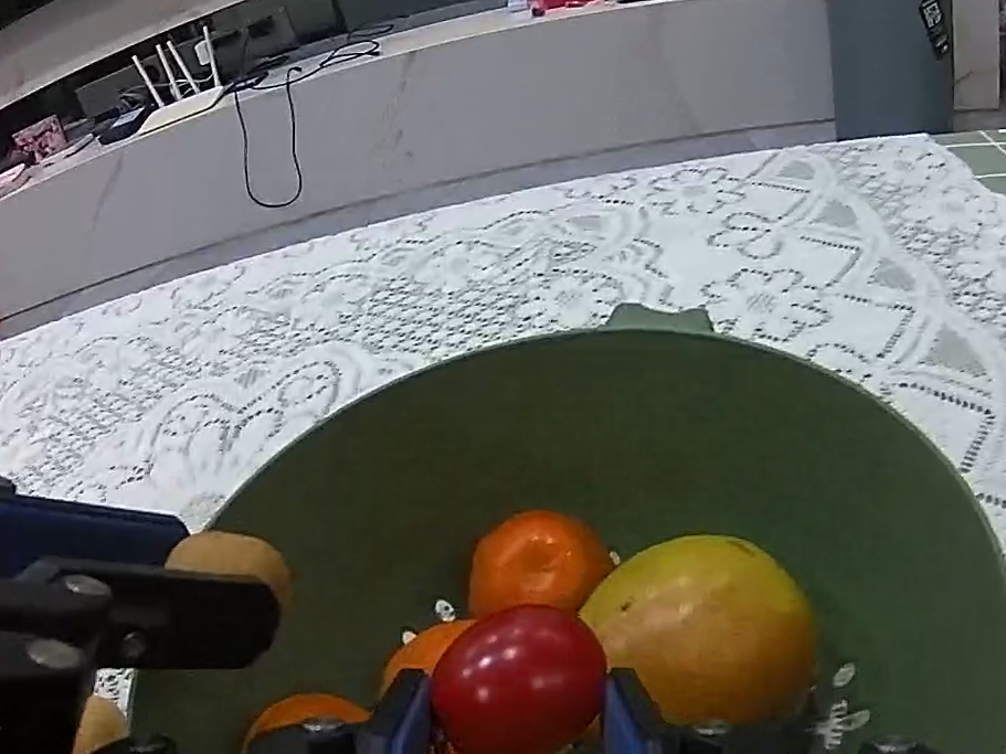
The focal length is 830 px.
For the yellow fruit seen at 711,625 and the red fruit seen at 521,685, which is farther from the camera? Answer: The yellow fruit
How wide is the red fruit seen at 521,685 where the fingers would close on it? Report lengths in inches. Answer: 1.2 in
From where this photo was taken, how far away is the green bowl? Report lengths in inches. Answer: 9.4 in
